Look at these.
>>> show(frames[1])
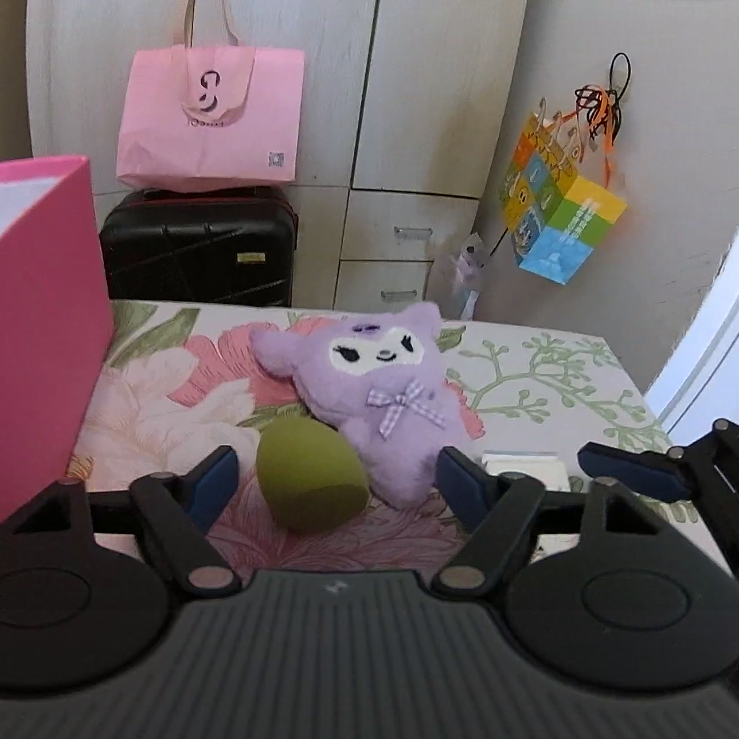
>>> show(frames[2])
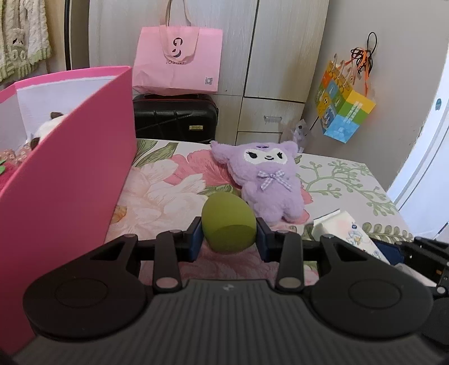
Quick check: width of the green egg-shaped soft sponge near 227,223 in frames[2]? 3.6 centimetres
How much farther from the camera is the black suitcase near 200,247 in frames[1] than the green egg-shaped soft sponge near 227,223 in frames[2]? 54.5 centimetres
